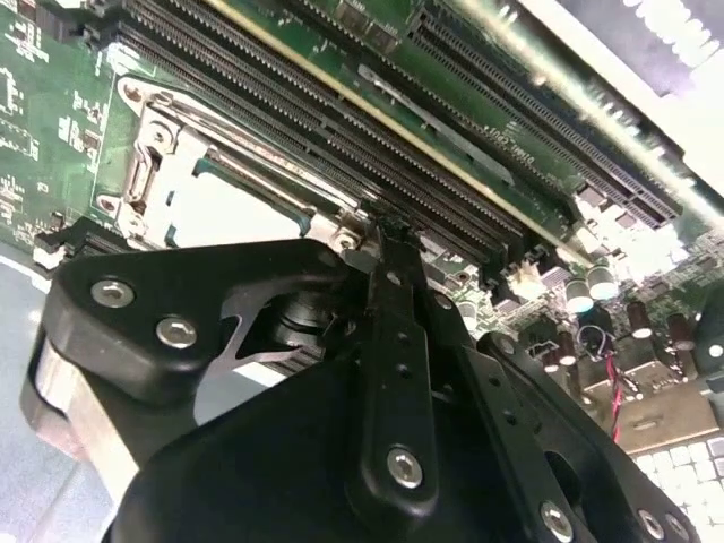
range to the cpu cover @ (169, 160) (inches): 5.7
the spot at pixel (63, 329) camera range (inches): 2.6
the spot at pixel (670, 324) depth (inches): 6.3
